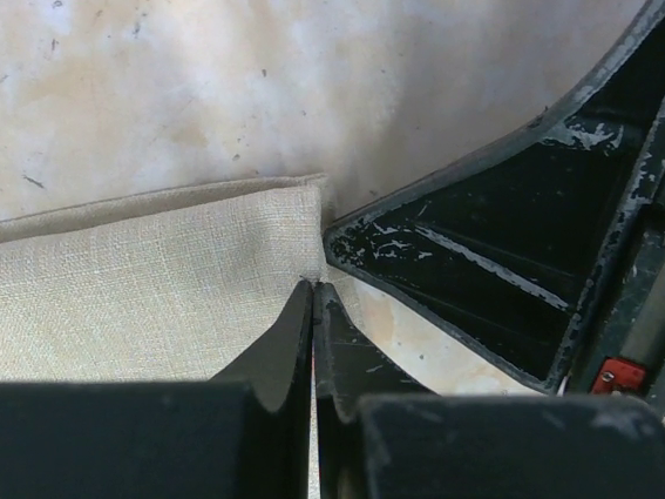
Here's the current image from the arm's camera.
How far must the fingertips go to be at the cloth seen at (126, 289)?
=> Roughly 67 mm.
